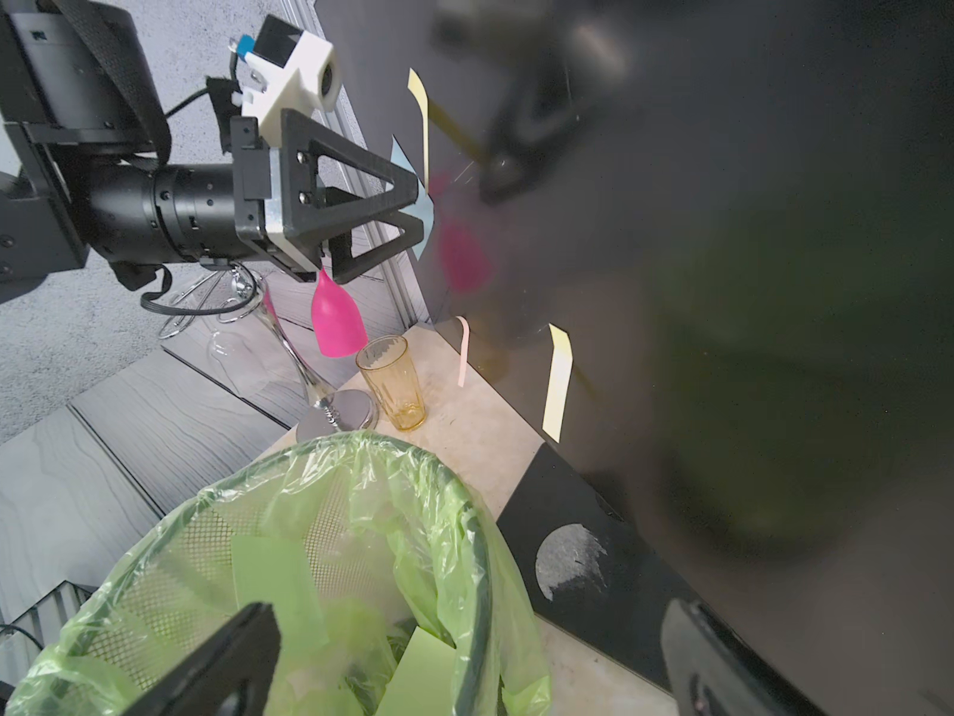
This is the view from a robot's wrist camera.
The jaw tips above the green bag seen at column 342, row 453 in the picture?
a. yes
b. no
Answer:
b
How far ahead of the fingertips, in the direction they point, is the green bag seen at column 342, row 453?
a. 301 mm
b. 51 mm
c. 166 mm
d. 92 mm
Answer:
c
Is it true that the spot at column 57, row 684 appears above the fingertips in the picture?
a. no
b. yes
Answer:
a
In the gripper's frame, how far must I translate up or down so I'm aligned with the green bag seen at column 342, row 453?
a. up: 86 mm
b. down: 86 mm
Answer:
b
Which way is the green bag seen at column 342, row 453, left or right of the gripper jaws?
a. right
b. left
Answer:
b
